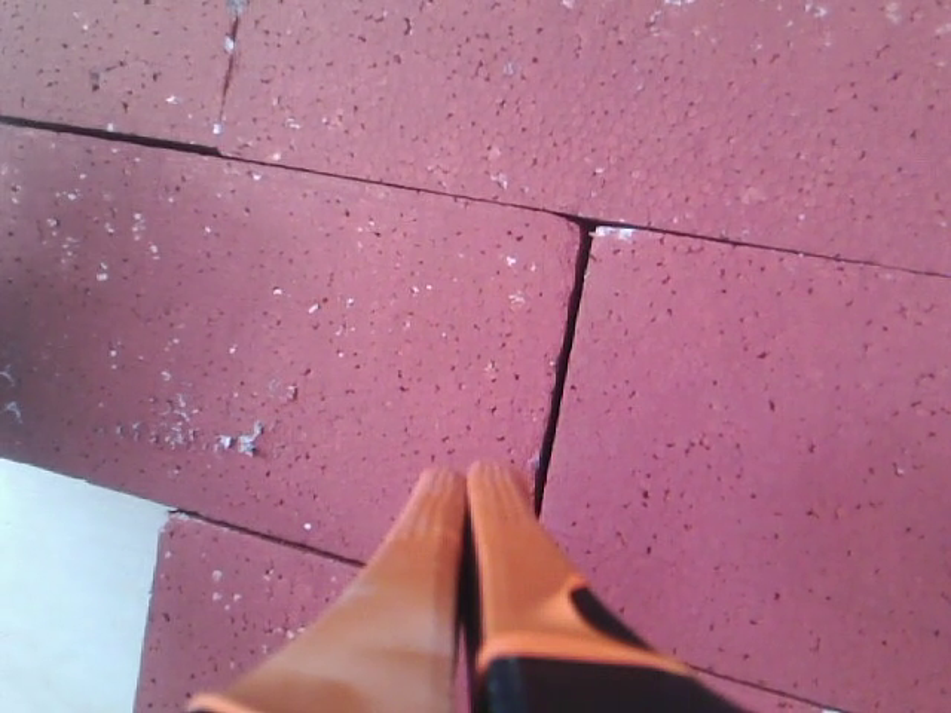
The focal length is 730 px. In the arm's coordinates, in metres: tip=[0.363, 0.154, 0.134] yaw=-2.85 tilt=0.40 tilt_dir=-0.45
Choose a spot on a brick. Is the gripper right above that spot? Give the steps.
Brick: pixel (748, 493)
Spot straight below the gripper: (567, 405)
Gap right in the image ~ 0.051 m
Gap up in the image ~ -0.021 m
Image right, in the arm's axes = (cos(yaw), sin(yaw)) = (cos(-2.85), sin(-2.85)) = (-0.958, -0.287)
Image up, in the arm's axes = (-sin(yaw), cos(yaw)) = (0.287, -0.958)
Move = gap right * image right + gap up * image up = 0.051 * (-0.958, -0.287) + (-0.021) * (0.287, -0.958) = (-0.055, 0.005) m
Target = tip + move = (0.363, 0.154) + (-0.055, 0.005) = (0.308, 0.159) m
Distance to move = sqrt((-0.055)**2 + 0.005**2) = 0.055 m
Lined up (within 0.02 m)? 0.055 >= 0.02, so no
